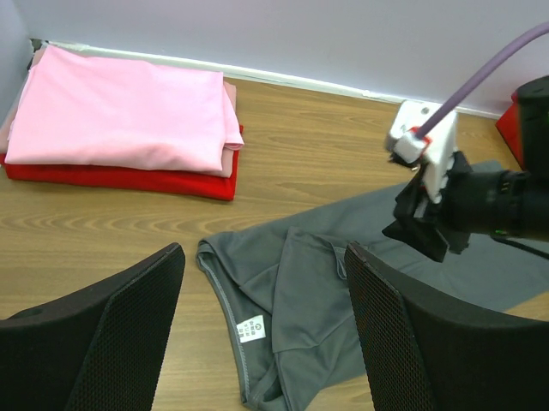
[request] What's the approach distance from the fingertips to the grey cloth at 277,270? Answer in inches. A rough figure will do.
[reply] ~5 in
